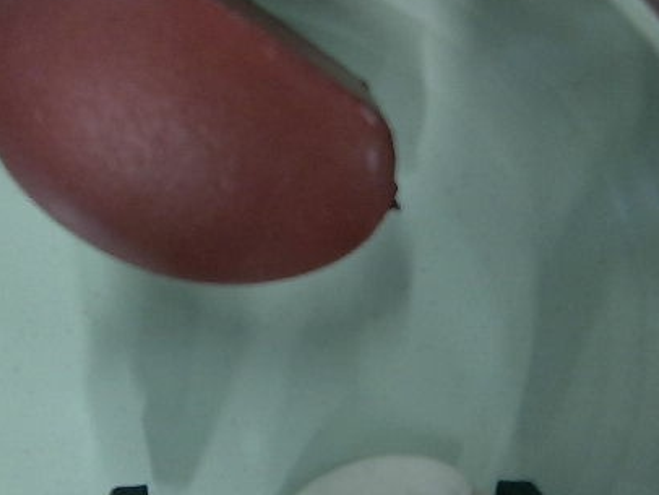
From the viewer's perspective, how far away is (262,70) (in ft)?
0.313

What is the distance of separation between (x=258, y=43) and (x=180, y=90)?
12 mm

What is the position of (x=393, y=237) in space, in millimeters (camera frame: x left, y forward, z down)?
(-12, 141, -2)

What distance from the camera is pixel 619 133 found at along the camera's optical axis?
12.4 centimetres

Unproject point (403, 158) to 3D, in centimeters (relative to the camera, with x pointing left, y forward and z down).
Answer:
(-1.3, 13.6, -1.6)

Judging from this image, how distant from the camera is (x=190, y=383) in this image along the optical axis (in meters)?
0.152

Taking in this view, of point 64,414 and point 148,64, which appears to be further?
point 64,414

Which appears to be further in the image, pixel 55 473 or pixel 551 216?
pixel 55 473

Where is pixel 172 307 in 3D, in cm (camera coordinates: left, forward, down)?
(3.1, 14.6, 1.2)

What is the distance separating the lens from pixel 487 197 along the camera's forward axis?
5.44 inches

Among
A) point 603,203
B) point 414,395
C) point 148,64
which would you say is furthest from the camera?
point 414,395

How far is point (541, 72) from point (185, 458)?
10.3 cm

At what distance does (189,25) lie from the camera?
0.305 ft

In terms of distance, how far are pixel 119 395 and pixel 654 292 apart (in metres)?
0.103

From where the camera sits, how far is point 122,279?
0.144 m

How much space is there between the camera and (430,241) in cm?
14.2

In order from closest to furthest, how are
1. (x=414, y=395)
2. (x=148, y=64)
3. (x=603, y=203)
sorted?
(x=148, y=64)
(x=603, y=203)
(x=414, y=395)

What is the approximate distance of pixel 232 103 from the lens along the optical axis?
0.095 metres

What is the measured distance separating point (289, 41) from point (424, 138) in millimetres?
38

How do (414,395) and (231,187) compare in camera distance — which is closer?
(231,187)

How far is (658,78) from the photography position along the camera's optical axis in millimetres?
112

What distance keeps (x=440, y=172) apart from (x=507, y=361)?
0.132 ft

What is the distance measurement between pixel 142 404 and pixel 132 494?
0.060 ft
